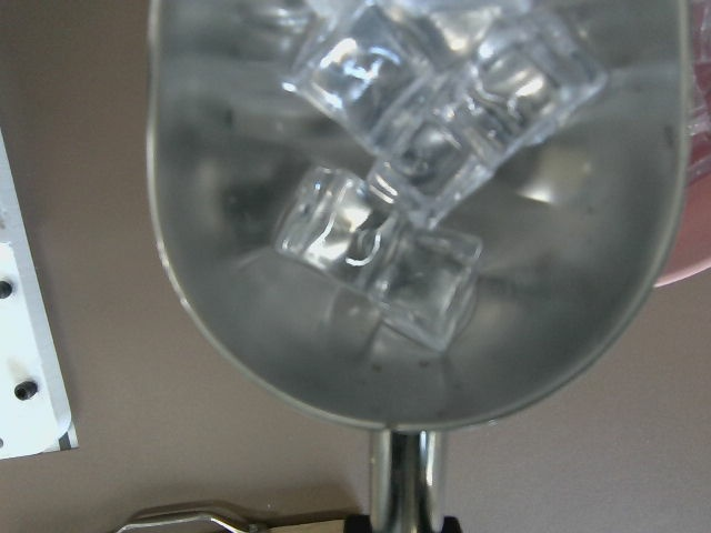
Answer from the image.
pixel [422, 431] vs pixel [659, 290] closest: Pixel [422, 431]
pixel [642, 410] depth value: 288 millimetres
camera range to pixel [11, 140]: 294 millimetres
spatial distance pixel [198, 368] to pixel [659, 290]: 263 millimetres
point-to-point distance pixel [181, 458]–pixel [11, 140]: 210 millimetres
pixel [181, 458] camera distance: 311 millimetres
